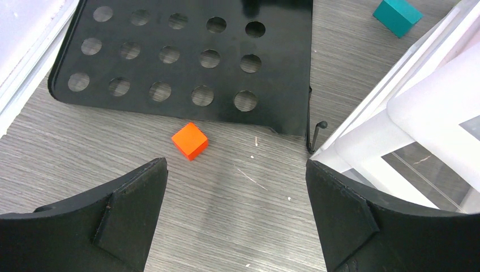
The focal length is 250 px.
Does the perforated plate at (144, 49) sit left of your fingertips? Return a boolean.
True

To line the gripper up with the small cube at (191, 141) along the image's horizontal axis, should it move left or right?
left

Compared to the teal cube at (397, 14), does the small cube at (191, 141) lie to the left or the right in this wrist-camera image?
left

is the perforated plate at (144, 49) down or up from the small cube at (191, 141) in the photo? one word answer
up

Quick check: if the gripper pushes 30 mm straight ahead, do the fingertips stop short of the small cube at (191, 141)? Return a boolean.
True

Starting at the small cube at (191, 141) in the picture, would you move down or up to reach the teal cube at (397, 14)?
up

